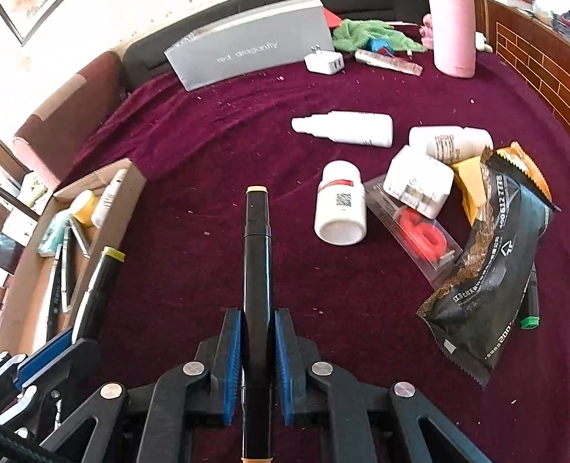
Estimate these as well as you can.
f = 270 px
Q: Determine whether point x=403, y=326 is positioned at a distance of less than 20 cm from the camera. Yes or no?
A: Yes
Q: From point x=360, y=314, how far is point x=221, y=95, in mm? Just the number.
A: 378
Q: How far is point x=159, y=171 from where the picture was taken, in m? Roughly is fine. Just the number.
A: 0.30
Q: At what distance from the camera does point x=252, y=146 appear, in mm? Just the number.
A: 277
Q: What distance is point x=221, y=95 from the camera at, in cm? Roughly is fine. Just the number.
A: 38
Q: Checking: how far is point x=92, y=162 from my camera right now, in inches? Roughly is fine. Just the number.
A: 15
